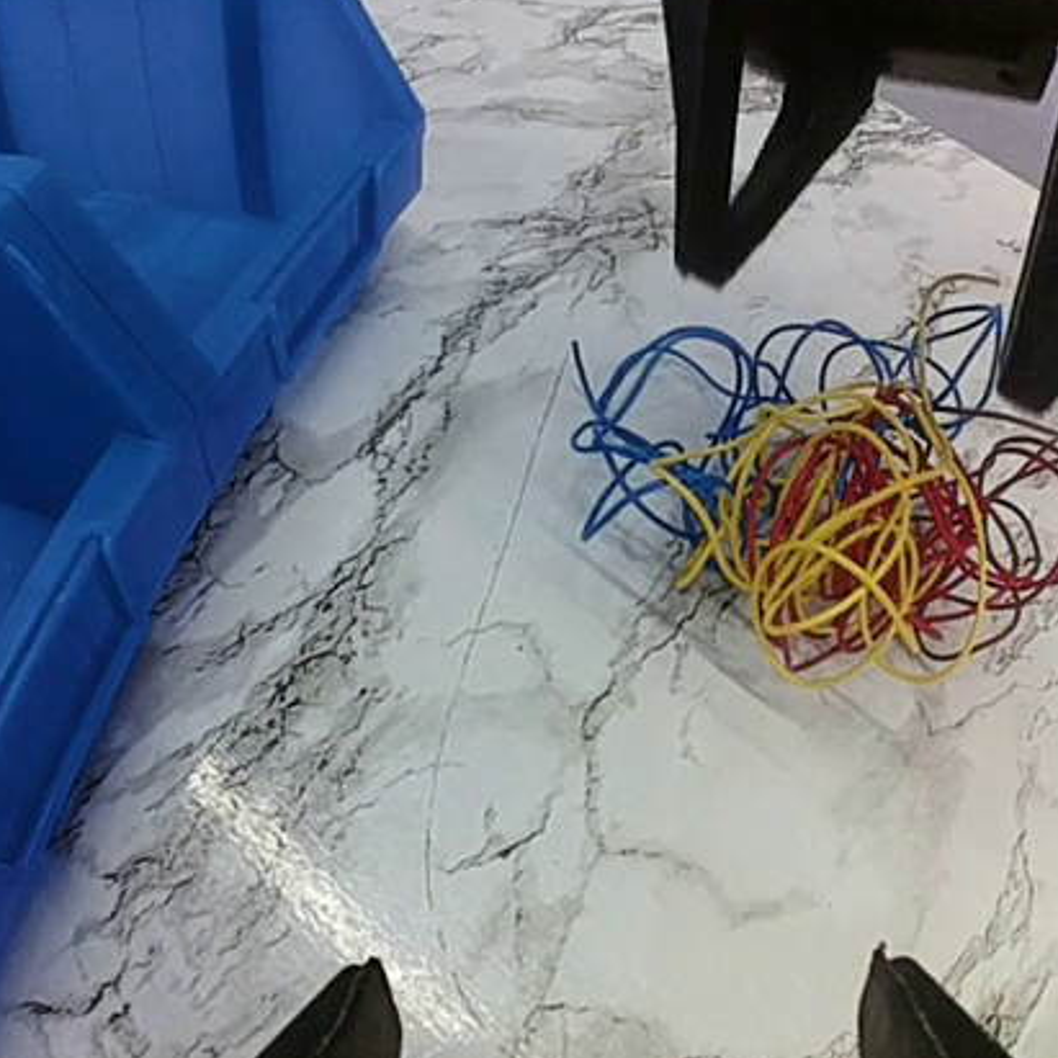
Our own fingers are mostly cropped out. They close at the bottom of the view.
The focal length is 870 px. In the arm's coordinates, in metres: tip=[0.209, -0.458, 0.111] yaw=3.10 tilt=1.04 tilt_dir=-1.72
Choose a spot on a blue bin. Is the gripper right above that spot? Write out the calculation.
Blue bin: at (93, 374)
Going straight down, the gripper lands at: (549, 1044)
Offset right in the picture: about -0.112 m
Offset up in the picture: about 0.115 m
Picture right, in the arm's axes = (cos(yaw), sin(yaw)) = (cos(3.10), sin(3.10)) = (-0.999, 0.042)
Picture up, in the arm's axes = (-sin(yaw), cos(yaw)) = (-0.042, -0.999)
Move = offset right * picture right + offset up * picture up = -0.112 * (-0.999, 0.042) + 0.115 * (-0.042, -0.999) = (0.107, -0.120) m
Goal = tip + move = (0.209, -0.458) + (0.107, -0.120) = (0.316, -0.578) m
Length of the move = sqrt(0.107^2 + (-0.120)^2) = 0.161 m
Lined up (within 0.02 m)? 0.161 >= 0.02, so no
